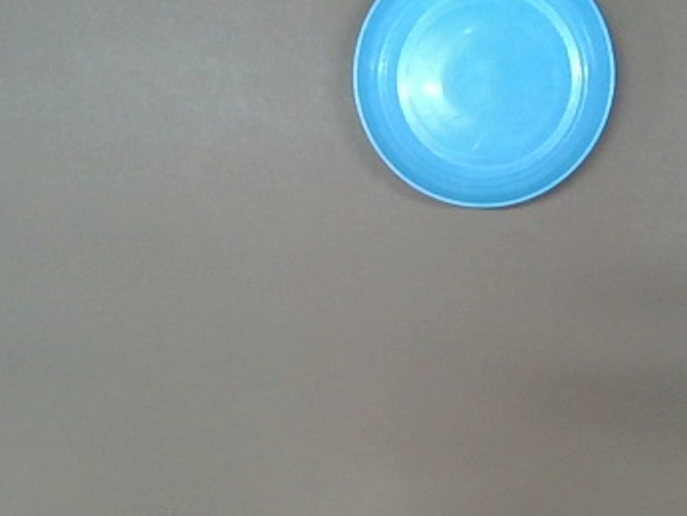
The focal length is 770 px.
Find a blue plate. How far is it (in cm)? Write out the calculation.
Position in the image: (485, 74)
Edge pixels: (354, 74), (616, 74)
Size in pixels = 616 - 354 = 262 px
Actual size ~ 20.1 cm
Depth = focal length * actual size / size in pixels = 770 * 20.1 / 262 = 59.1 cm
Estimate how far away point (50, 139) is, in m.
0.629
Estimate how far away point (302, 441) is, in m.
0.658
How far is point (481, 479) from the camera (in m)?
0.658
